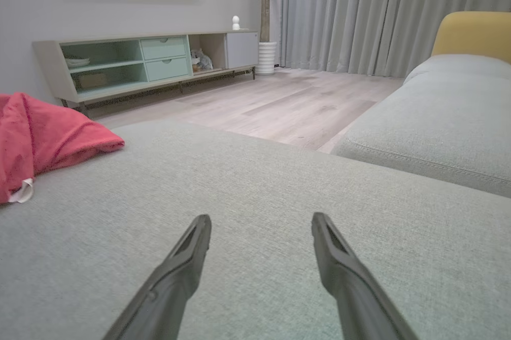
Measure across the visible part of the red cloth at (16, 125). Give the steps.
True span ~ 11.5 cm
Endpoints: (1, 95), (39, 173)
Apparent span = sqrt((39 - 1)**2 + (173 - 95)**2) = 87 px
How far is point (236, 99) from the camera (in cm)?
214.3
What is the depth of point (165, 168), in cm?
32.1
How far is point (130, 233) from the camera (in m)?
0.220
